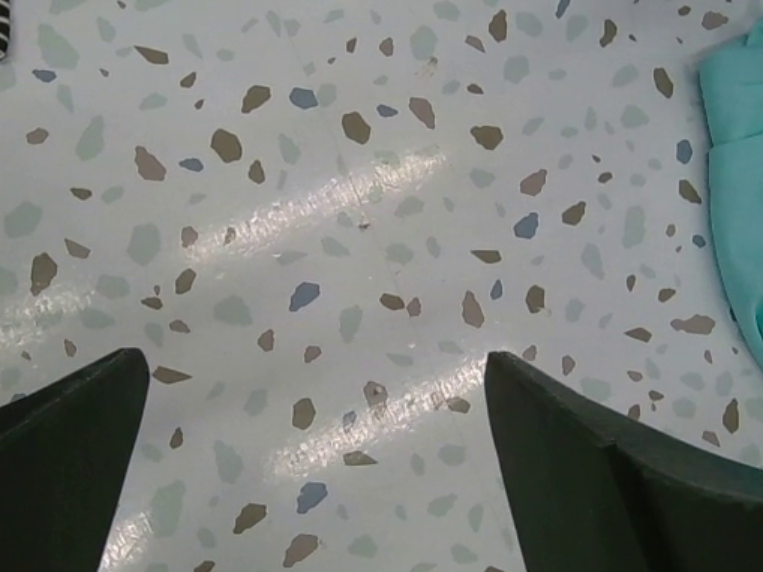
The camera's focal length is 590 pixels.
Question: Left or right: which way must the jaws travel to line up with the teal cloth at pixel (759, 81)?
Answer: right

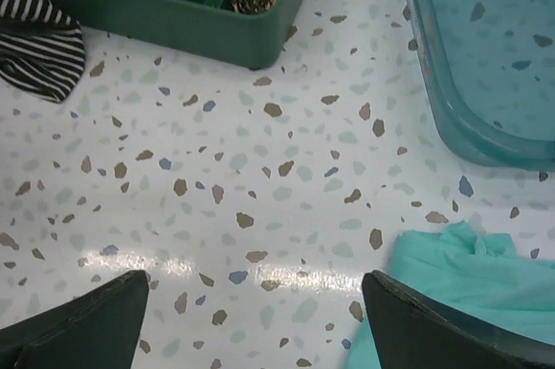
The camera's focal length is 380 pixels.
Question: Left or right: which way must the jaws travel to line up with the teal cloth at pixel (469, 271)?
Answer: right

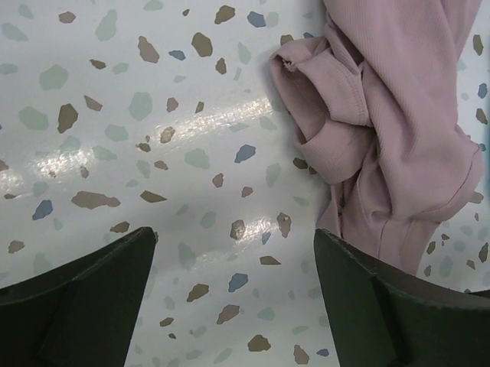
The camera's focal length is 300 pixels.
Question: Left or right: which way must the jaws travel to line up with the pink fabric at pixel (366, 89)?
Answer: right

